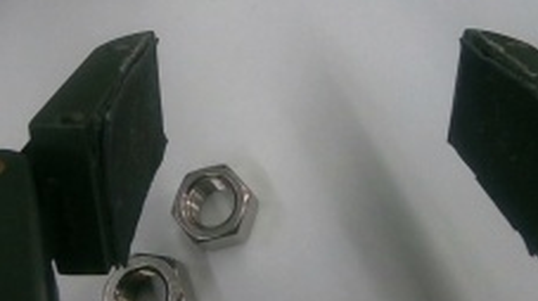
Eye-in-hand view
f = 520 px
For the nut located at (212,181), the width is 2.0 centimetres.
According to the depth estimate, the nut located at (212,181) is 14.6 centimetres from the camera.
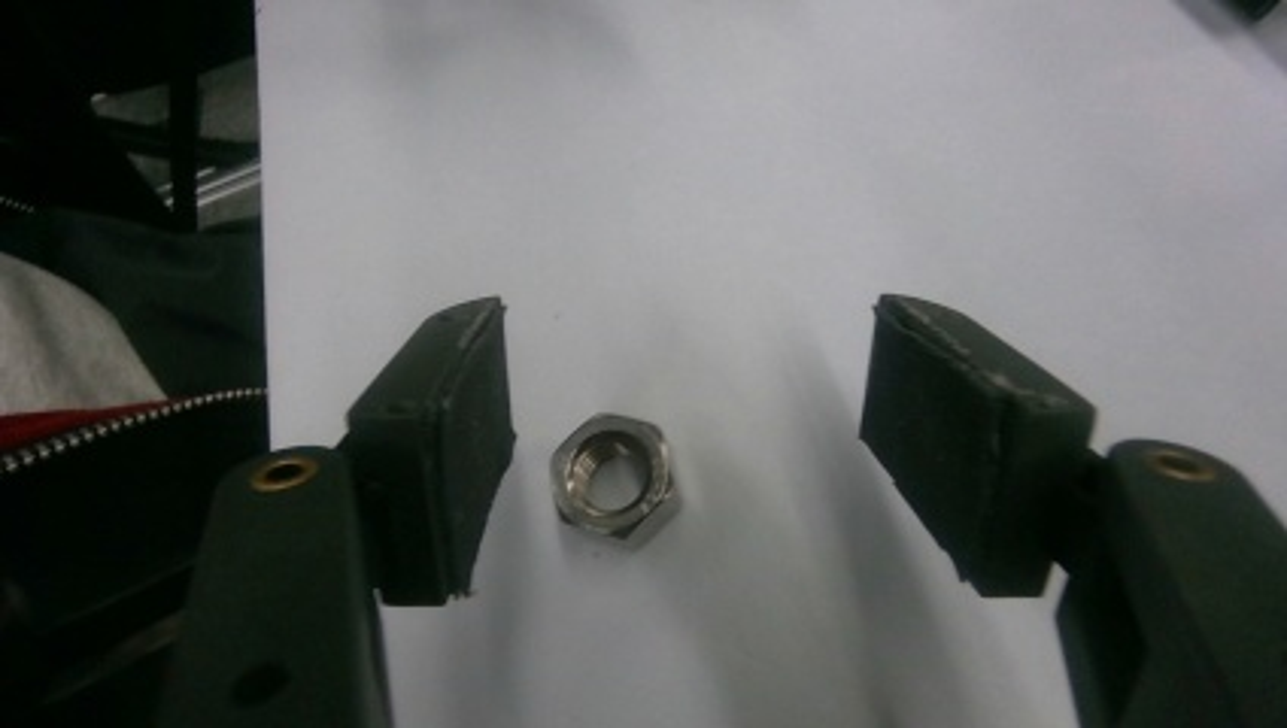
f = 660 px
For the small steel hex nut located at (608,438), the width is 2.1 centimetres.
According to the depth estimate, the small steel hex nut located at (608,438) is 11.7 centimetres from the camera.
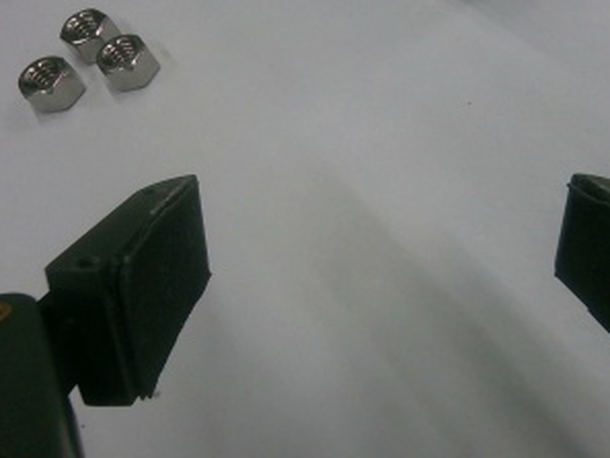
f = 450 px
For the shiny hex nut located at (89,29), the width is 2.0 centimetres.
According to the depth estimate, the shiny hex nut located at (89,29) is 19.3 centimetres from the camera.
